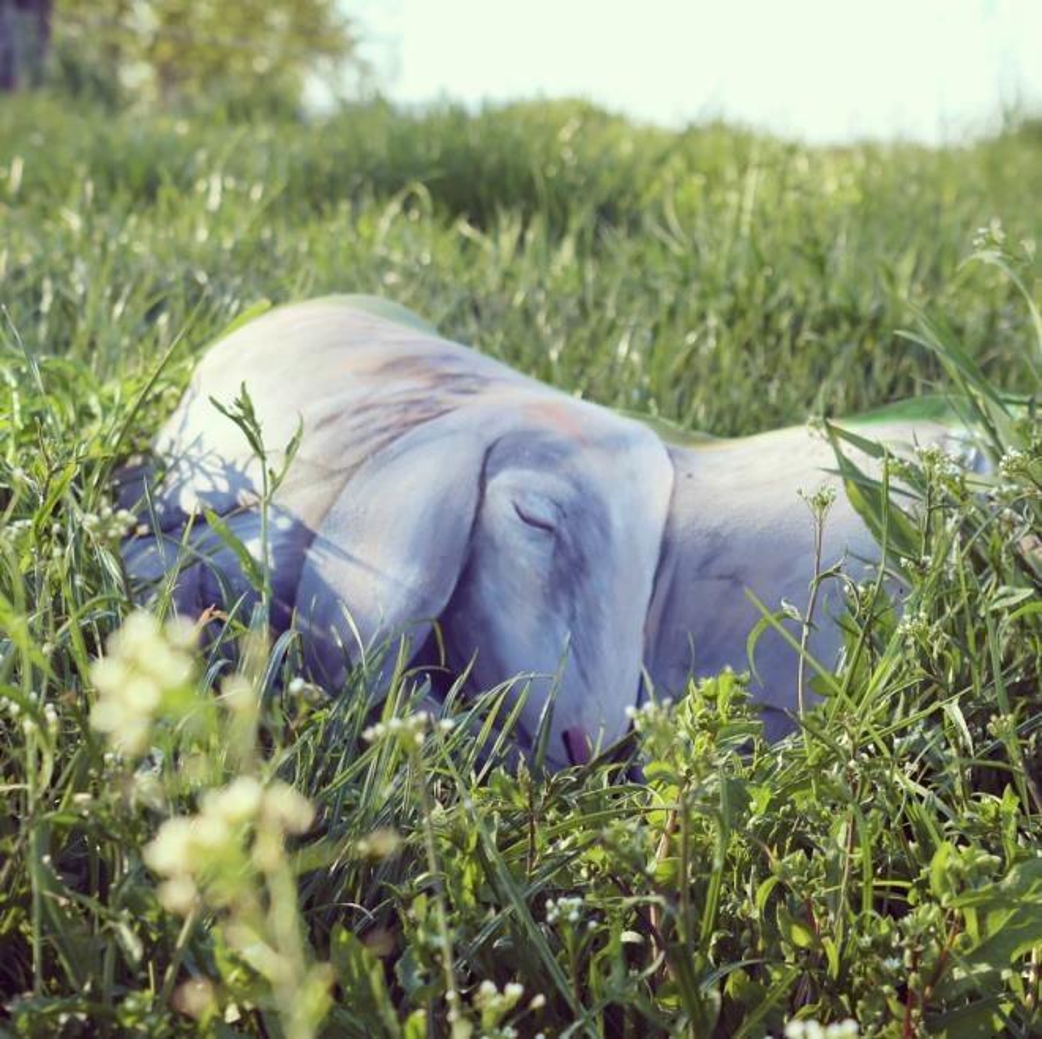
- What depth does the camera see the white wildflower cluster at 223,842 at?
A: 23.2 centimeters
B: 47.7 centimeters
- B
